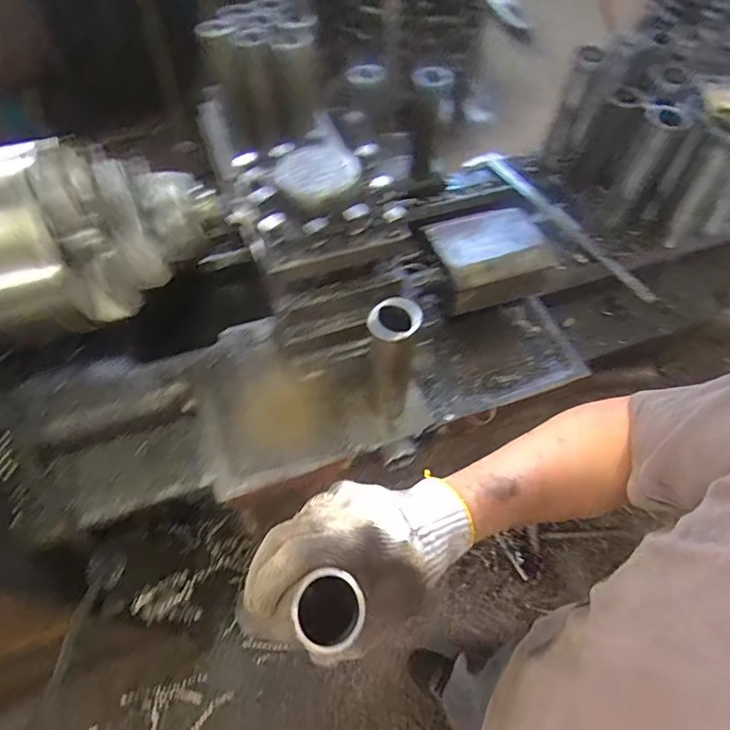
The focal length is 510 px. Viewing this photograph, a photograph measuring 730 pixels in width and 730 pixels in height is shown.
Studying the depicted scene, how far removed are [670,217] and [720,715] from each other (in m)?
0.74

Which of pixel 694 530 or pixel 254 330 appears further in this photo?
pixel 254 330

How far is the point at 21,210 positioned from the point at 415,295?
0.42m

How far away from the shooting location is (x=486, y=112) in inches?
84.17

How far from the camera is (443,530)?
0.35 meters

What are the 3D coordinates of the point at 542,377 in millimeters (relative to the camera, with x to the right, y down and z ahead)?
(229, 16, 659)

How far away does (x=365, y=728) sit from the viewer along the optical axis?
1168 millimetres

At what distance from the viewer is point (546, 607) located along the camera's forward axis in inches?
51.68

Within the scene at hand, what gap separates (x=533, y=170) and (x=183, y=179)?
59.0cm

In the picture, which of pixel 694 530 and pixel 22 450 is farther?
pixel 22 450

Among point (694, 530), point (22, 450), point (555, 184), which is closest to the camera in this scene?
point (694, 530)

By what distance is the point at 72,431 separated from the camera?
2.009 feet

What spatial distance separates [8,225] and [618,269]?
2.594 ft

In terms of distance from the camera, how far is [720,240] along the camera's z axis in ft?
2.75

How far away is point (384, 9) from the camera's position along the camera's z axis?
1.75 m

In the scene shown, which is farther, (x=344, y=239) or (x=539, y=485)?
(x=344, y=239)

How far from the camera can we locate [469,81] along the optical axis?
2.05 m

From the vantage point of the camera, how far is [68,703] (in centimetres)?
115.6

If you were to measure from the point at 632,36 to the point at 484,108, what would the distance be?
1563 mm

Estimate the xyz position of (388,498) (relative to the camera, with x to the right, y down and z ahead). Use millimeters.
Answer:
(17, 94, 360)

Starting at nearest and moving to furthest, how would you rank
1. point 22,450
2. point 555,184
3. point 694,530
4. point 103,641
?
point 694,530 < point 22,450 < point 555,184 < point 103,641

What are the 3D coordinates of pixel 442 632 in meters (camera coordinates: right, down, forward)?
(0.192, 0.667, 1.270)

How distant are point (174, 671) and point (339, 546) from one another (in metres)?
1.20
